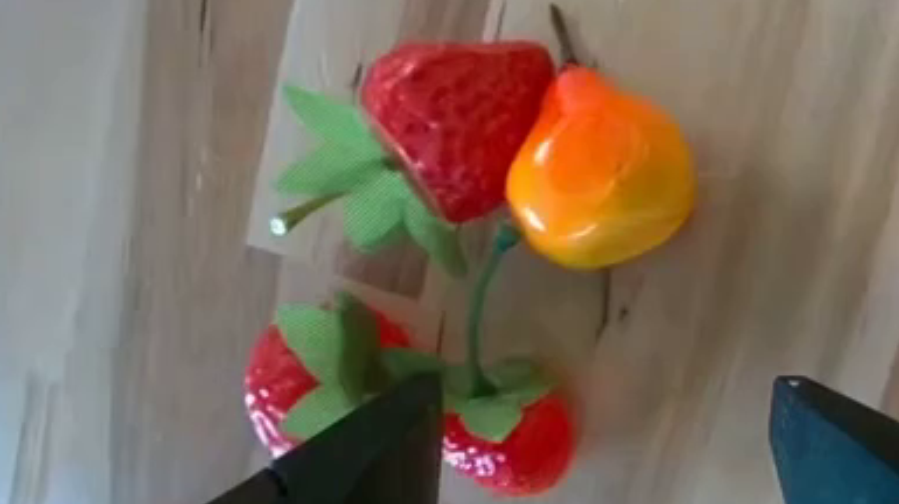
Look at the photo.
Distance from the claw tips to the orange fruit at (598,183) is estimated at 0.03 meters.
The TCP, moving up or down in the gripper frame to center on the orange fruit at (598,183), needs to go 0.03 meters up.
